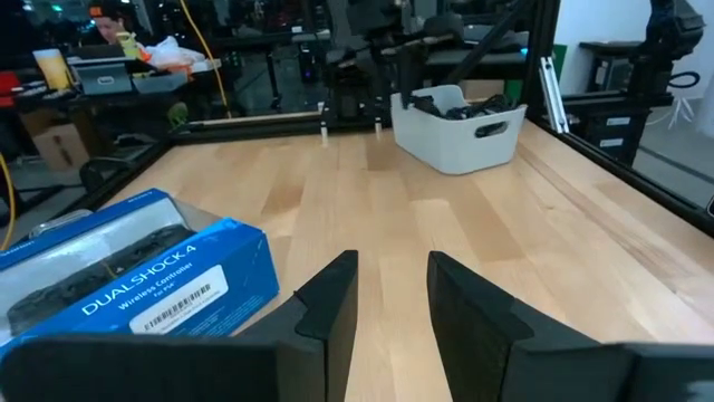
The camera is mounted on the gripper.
Depth to the bin at 460,132, please. Roughly is fine.
48 centimeters
Depth to pixel 468,48, please. Roughly is fine.
110 centimeters
Depth to pixel 357,142, please. Roughly is fine.
67 centimeters
Depth to pixel 541,208, please. Roughly is fine.
42 centimeters
Depth to pixel 203,40, please. Roughly is fine.
255 centimeters
